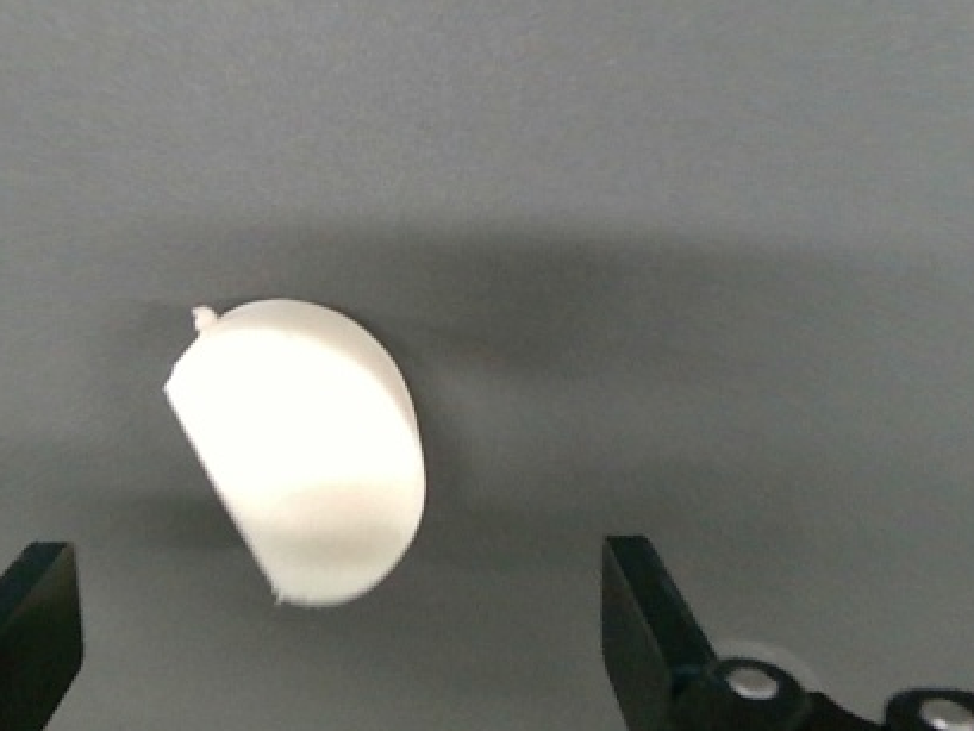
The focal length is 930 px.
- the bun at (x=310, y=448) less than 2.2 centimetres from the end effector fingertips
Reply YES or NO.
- NO
